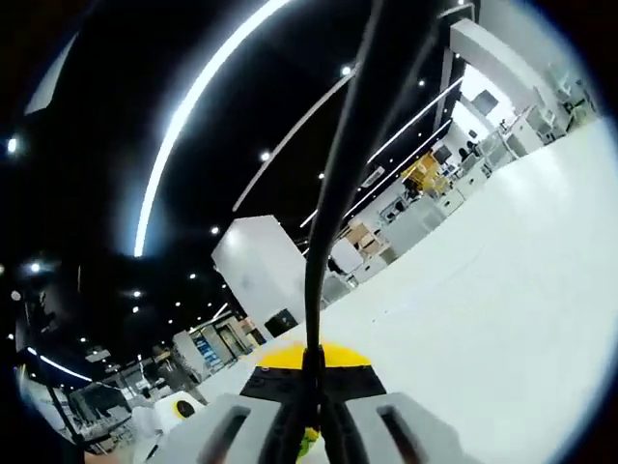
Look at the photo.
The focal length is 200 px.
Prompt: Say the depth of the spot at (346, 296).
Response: 106.2 cm

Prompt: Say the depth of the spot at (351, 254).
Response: 247.5 cm

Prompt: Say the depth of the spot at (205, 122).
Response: 179.7 cm

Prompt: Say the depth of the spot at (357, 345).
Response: 35.6 cm

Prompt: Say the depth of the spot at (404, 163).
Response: 520.6 cm

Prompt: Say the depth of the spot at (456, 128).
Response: 475.2 cm

